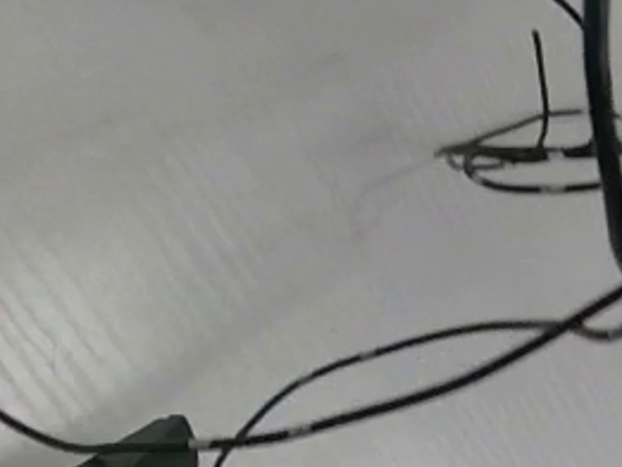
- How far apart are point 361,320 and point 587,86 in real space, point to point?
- Straight line: 110 mm.
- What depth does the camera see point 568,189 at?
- Roughly 275 mm from the viewpoint.
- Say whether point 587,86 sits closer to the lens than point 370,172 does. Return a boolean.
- false
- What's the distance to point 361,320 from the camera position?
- I'd say 236 mm.
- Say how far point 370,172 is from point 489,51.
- Roughly 58 mm.
